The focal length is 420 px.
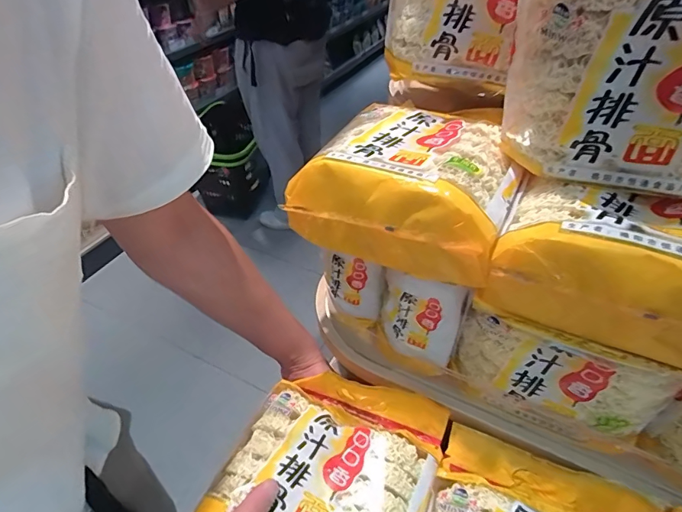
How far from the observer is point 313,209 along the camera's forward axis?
394 mm

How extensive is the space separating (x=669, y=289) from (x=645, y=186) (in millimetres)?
88

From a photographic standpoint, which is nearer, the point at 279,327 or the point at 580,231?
the point at 580,231

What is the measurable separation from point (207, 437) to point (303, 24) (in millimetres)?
1364

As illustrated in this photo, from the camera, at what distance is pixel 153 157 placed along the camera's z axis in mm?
336

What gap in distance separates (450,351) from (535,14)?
1.092 ft

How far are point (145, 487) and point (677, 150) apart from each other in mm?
696

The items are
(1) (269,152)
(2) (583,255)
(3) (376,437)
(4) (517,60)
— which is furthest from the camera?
(1) (269,152)

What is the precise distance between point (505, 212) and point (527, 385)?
0.564 ft

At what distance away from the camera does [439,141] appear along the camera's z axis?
394 mm

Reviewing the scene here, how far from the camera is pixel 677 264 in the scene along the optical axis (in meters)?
0.272

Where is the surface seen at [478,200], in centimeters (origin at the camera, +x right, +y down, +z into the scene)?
(11.3, -4.5, 34.7)

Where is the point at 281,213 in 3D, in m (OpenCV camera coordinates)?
(-0.282, -0.201, 2.006)

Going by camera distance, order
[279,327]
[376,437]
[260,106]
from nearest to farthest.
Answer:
[376,437]
[279,327]
[260,106]

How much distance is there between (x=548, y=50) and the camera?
0.301 m

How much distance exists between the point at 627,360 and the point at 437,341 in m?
0.183

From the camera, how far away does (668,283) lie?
0.277 m

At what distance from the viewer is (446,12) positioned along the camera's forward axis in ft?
1.352

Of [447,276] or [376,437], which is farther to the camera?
[376,437]

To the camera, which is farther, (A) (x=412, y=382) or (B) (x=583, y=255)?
(A) (x=412, y=382)

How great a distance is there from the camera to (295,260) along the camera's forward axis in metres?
1.945

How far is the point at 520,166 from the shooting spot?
38.6 centimetres

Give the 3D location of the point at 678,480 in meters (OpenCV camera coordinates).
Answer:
(0.314, 0.208, 0.394)
